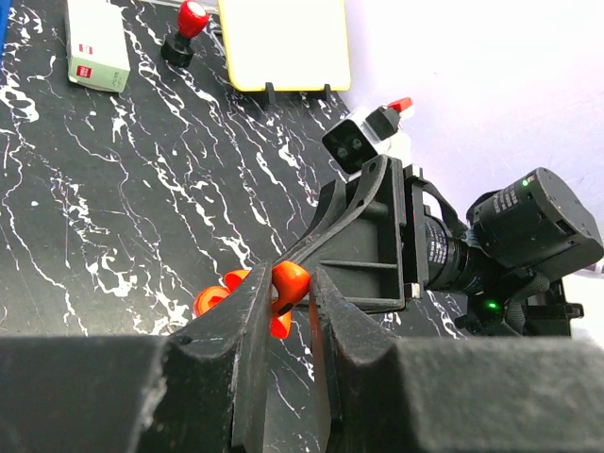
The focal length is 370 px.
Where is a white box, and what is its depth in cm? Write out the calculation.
Position in the image: (97, 52)
Opposite edges: (67, 47), (126, 44)
Span in the image = √((126 - 67)² + (47 - 44)²) = 59 px
True span ≈ 6.2 cm
Depth = focal length × true span / span in the image = 370 × 6.2 / 59 = 38.9 cm
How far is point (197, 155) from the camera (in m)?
0.444
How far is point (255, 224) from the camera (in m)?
0.444
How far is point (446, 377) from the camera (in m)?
0.031
